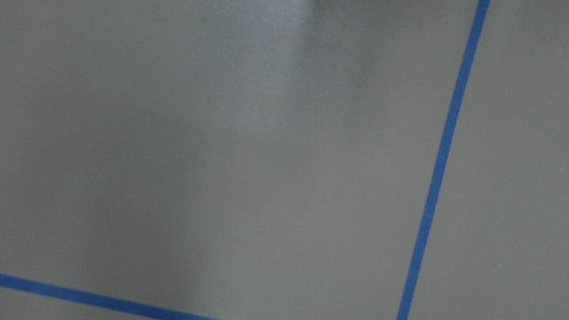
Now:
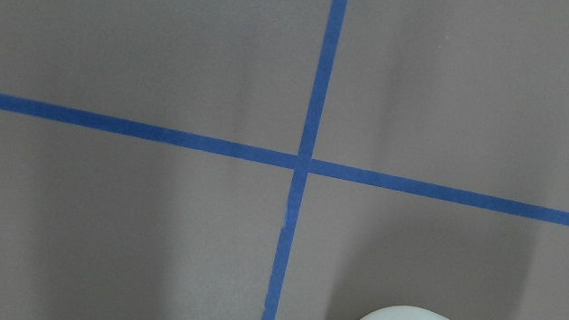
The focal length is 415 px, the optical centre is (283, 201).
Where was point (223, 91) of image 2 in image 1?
[334, 306]
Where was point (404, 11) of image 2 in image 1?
[470, 247]
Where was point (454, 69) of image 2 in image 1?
[507, 289]
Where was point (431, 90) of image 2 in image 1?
[490, 305]
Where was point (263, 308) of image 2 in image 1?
out of view
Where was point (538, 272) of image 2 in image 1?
out of view
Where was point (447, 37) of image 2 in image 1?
[501, 266]
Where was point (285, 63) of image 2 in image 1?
[382, 285]
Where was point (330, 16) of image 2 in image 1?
[416, 251]
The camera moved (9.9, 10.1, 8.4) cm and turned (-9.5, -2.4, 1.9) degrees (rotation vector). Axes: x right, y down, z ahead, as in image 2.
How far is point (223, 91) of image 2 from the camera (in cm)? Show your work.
Match in image 1: (334, 306)
Lens distortion: small
Without the rotation = (334, 306) rotated by (9.5, 2.4, -1.9) degrees = (352, 234)
Disparity in y = 234 − 91 = 143 px
Pixels from centre = 234 − 201 = 33 px
Depth = (focal length × move down − pixels from centre × move ahead) / disparity = (415 × 10.1 − 33 × 8.4) / 143 = (4191.5 − 277.2) / 143 = 3914.3 / 143 = 27.4 cm
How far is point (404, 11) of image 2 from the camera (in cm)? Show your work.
Match in image 1: (470, 247)
Lens distortion: small
Without the rotation = (470, 247) rotated by (9.5, 2.4, -1.9) degrees = (491, 172)
Disparity in y = 172 − 11 = 161 px
Pixels from centre = 172 − 201 = -29 px
Depth = (focal length × move down − pixels from centre × move ahead) / disparity = (415 × 10.1 − (-29) × 8.4) / 161 = (4191.5 − (-243.6)) / 161 = 4435.1 / 161 = 27.5 cm
